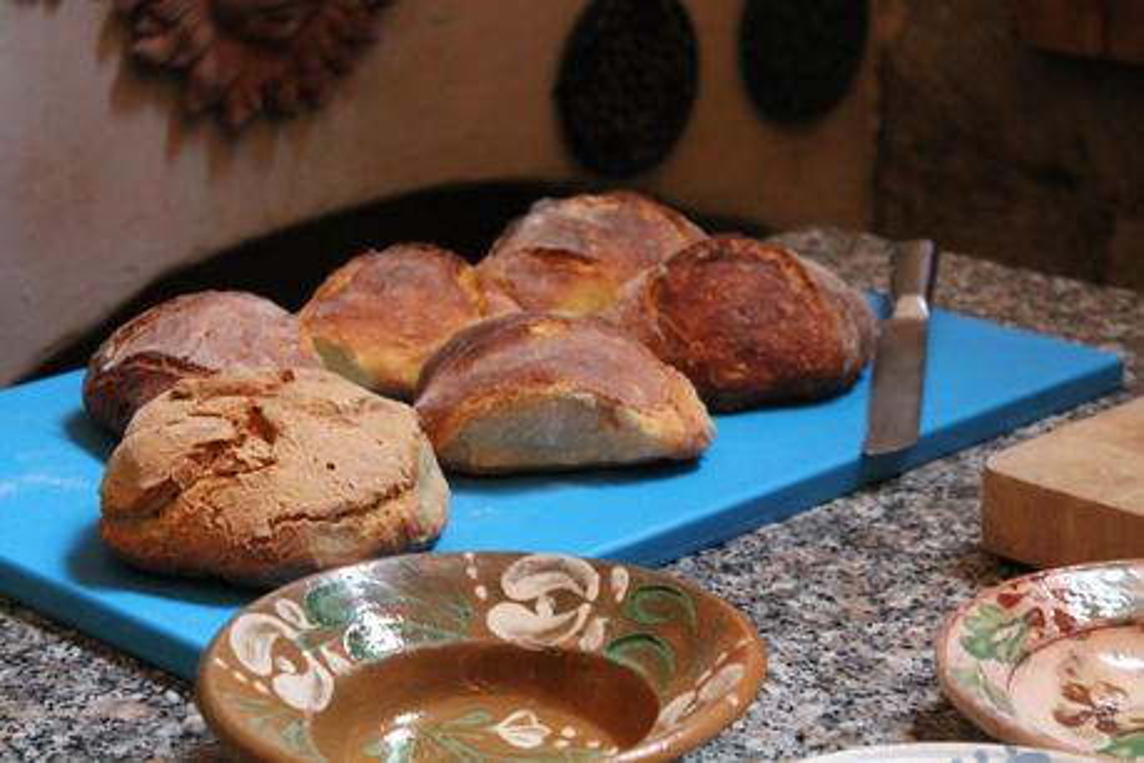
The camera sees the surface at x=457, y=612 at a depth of 161 cm.
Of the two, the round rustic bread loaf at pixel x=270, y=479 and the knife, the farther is the knife.
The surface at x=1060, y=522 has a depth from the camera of 180 cm.
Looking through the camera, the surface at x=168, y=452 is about 176 cm away.
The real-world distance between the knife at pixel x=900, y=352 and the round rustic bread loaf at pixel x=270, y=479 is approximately 50 cm.
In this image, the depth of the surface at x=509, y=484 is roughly 191 cm.
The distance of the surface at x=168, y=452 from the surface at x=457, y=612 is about 23 cm.
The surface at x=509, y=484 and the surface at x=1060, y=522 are 33 cm apart.
